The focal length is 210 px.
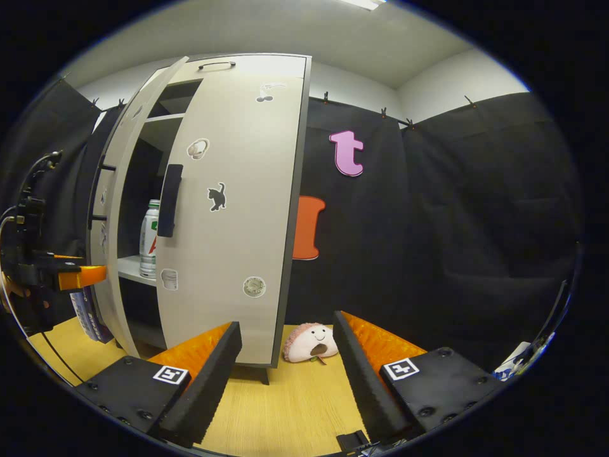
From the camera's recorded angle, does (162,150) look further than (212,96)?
Yes

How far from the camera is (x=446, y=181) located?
0.87 metres

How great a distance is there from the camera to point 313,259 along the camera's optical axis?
982mm

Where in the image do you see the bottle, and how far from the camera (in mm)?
[150,237], 368 mm

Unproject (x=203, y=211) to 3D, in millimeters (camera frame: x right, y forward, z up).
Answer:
(-196, 362, 39)

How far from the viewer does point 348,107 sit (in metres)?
1.07

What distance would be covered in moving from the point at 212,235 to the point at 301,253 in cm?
63.7

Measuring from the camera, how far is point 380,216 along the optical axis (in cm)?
105.2

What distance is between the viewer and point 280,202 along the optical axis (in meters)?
0.40

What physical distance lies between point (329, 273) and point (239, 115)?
867 mm

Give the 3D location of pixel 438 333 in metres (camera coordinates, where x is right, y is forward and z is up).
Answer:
(0.717, 0.747, -0.597)

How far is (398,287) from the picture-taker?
105.3 cm

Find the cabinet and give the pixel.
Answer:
(255,60)

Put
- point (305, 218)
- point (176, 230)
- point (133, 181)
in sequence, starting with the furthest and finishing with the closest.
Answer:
point (305, 218)
point (133, 181)
point (176, 230)

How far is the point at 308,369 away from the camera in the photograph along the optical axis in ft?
1.85

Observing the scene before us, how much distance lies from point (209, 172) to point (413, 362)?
435mm

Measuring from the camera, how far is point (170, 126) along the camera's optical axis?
1.394 ft

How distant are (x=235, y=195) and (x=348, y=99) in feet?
4.28
